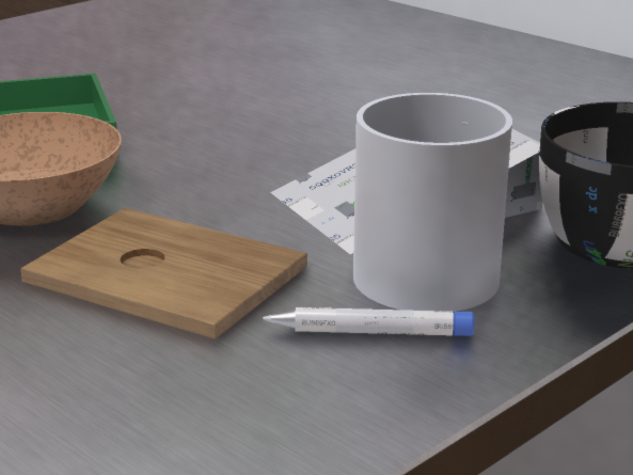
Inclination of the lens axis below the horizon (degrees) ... 25
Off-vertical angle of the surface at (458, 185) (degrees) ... 0
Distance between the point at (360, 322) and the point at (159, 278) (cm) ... 11.1
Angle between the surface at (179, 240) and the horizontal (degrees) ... 0
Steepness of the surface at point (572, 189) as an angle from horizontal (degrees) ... 86
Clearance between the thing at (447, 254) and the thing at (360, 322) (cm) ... 1.4
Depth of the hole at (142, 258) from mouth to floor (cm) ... 0.4
